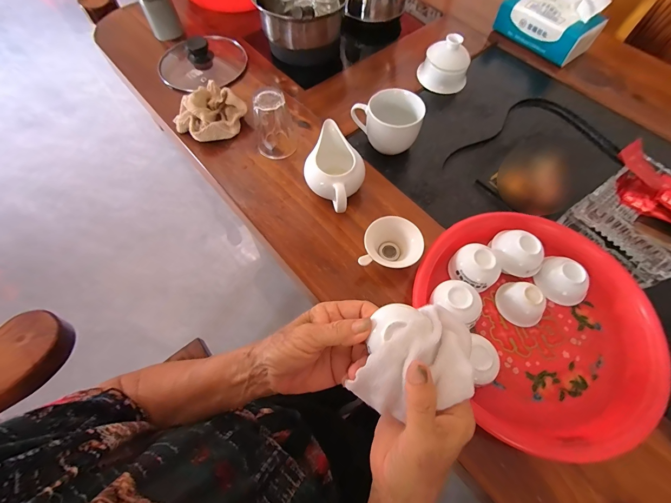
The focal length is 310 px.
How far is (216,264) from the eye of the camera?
3.764ft

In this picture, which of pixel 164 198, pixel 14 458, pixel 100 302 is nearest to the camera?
pixel 14 458

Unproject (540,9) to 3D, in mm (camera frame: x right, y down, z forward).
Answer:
(360, -425, 541)

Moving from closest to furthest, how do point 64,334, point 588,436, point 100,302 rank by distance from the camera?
1. point 588,436
2. point 64,334
3. point 100,302

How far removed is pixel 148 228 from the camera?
4.090 feet

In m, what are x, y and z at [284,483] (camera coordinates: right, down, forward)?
(-0.053, 0.241, 0.320)

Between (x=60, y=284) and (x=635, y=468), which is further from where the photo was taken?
(x=60, y=284)

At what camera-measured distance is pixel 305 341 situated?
0.25 metres

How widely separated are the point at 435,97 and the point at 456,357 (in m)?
0.46

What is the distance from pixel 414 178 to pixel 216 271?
0.89m

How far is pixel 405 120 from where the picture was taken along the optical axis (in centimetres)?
41.9

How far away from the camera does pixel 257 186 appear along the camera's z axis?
0.43m

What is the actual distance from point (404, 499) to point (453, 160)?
1.384 feet

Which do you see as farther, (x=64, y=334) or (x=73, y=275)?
(x=73, y=275)

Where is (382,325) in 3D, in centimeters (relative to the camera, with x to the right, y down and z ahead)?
(3.7, 5.8, 24.0)

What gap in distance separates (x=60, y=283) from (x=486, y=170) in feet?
4.61

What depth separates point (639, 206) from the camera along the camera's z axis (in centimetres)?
35.9

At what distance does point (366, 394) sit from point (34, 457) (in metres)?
0.22

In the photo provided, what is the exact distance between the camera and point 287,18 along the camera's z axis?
1.630ft

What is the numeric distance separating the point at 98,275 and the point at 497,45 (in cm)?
139.9

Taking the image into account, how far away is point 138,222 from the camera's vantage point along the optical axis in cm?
125.5

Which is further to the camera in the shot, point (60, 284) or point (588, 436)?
point (60, 284)

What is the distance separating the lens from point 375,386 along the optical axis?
0.23 m
